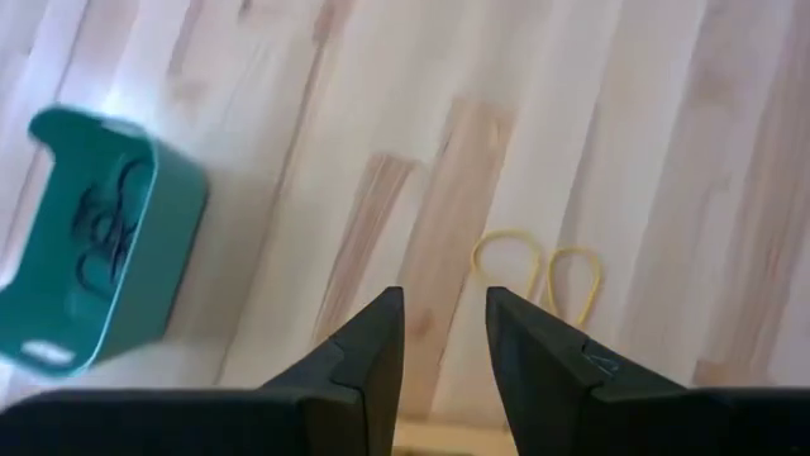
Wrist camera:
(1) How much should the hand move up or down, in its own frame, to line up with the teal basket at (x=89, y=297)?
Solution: It's 90 mm down.
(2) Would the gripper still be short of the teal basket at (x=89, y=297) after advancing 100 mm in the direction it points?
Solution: Yep.
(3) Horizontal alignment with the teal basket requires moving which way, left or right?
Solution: From what I can see, left.
